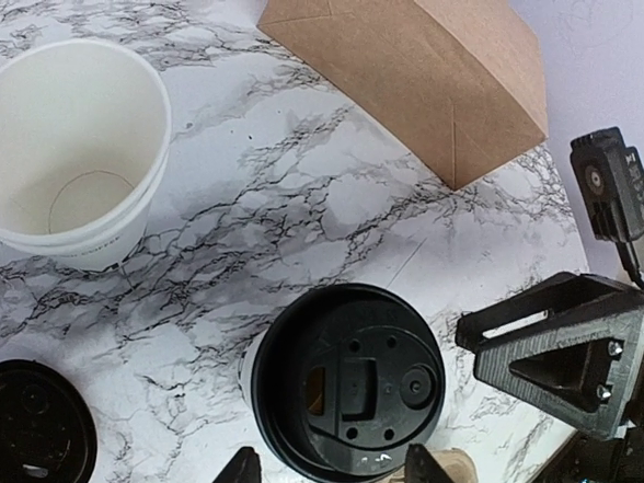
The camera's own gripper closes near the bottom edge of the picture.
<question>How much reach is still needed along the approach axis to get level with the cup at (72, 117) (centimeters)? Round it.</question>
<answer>9 cm forward.</answer>
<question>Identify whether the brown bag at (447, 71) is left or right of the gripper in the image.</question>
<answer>Right, as far as I can tell.</answer>
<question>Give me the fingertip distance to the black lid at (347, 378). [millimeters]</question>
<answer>The fingertips are 47 mm from the black lid at (347, 378).</answer>
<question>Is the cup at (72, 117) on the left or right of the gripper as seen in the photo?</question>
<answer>Left, judging by the image.</answer>
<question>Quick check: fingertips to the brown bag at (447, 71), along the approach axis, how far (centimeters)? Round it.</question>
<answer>That'd be 24 cm.</answer>
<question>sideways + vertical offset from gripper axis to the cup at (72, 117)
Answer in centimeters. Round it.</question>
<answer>In gripper coordinates, pointing the fingers straight at the cup at (72, 117) calls for a shift of 12 cm left and 10 cm up.</answer>
